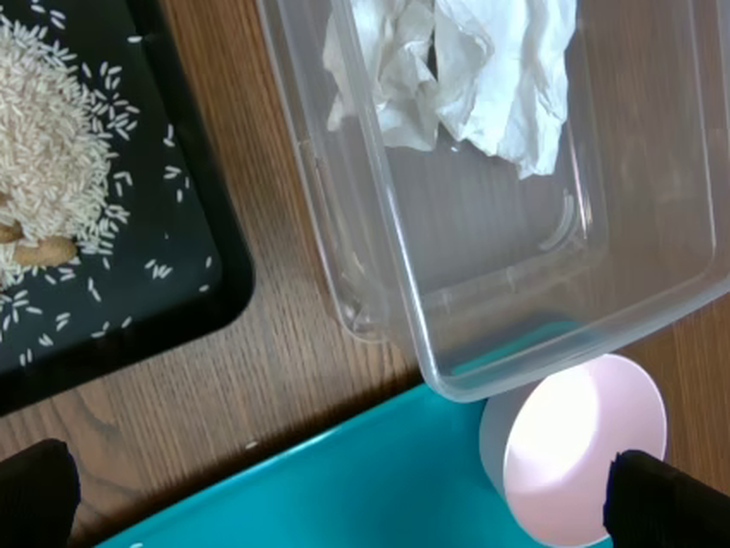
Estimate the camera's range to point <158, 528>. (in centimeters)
29.0 centimeters.

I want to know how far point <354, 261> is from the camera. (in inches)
12.5 inches.

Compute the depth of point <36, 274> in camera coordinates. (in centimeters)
25.4 centimeters.

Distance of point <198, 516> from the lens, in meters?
0.299 meters.

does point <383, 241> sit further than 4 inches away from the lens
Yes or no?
Yes.

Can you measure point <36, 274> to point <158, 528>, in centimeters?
14.6 centimeters.

